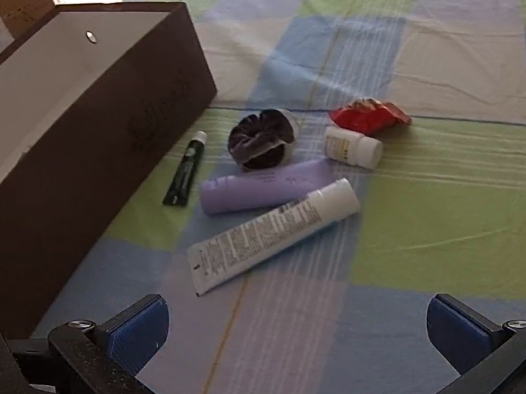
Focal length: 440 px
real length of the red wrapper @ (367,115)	54 mm
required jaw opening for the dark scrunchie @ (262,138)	63 mm
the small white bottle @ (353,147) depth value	362 mm
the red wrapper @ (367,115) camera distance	376 mm
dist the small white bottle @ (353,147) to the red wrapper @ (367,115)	36 mm
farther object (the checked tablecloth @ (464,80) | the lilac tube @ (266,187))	the checked tablecloth
